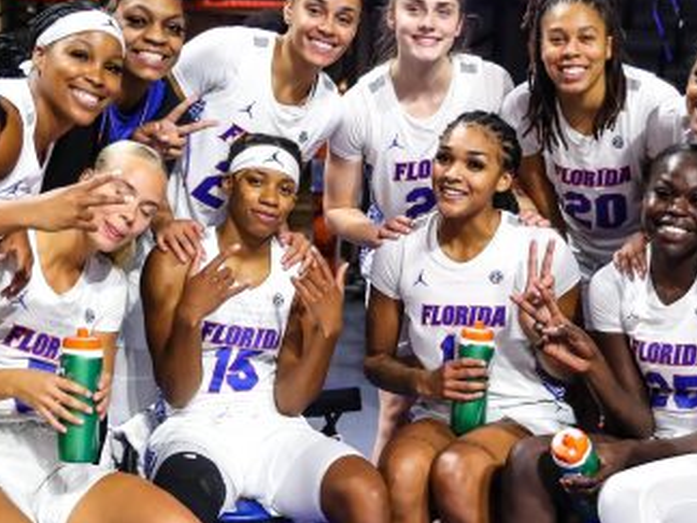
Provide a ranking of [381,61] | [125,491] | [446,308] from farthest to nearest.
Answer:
[381,61], [446,308], [125,491]

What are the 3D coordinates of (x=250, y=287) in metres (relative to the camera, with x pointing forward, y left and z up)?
(4.18, 0.27, -0.07)

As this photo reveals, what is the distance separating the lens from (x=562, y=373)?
4116 mm

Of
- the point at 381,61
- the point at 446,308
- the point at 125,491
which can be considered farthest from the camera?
the point at 381,61

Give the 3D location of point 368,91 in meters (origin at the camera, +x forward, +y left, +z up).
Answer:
(4.83, -0.07, 0.54)

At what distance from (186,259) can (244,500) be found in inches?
26.4

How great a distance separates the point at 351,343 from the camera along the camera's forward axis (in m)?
9.10

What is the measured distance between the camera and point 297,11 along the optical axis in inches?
182

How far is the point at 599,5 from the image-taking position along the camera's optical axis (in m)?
4.35

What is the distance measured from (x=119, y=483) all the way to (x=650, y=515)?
4.10 ft

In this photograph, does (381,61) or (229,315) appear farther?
(381,61)

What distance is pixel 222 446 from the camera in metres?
3.96

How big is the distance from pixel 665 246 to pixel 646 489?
70 centimetres

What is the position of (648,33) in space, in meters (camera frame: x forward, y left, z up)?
(11.30, -2.24, 1.71)

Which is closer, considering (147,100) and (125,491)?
(125,491)

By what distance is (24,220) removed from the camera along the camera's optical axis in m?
3.44

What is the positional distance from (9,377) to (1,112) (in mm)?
613

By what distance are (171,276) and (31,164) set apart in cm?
51

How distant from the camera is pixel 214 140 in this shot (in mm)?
4706

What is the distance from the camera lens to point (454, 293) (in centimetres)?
423

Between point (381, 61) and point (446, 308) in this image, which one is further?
point (381, 61)

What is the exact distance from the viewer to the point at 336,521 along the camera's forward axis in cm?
381

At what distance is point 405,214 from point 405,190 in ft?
0.30
